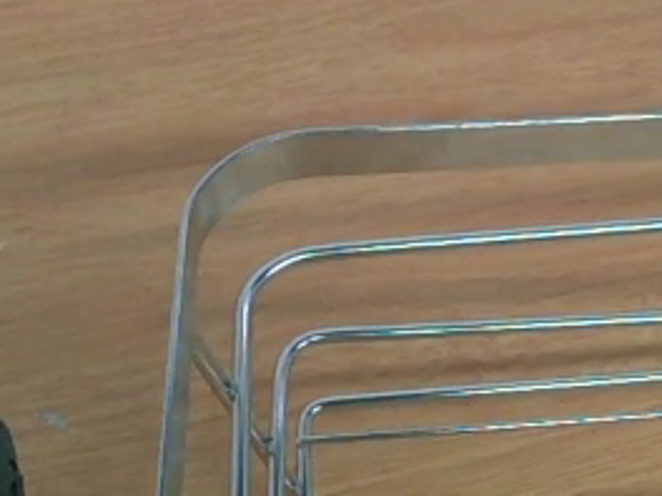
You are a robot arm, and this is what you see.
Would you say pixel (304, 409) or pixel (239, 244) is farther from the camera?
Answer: Pixel (239, 244)
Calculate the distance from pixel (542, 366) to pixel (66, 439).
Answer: About 13.1cm
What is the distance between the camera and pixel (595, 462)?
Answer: About 26.5cm
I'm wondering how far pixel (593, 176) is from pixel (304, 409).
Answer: About 12.6cm
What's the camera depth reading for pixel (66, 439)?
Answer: About 27.4cm
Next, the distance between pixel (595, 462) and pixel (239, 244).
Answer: About 12.2cm
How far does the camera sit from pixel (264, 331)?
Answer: About 28.9cm
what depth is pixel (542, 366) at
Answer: About 28.0cm
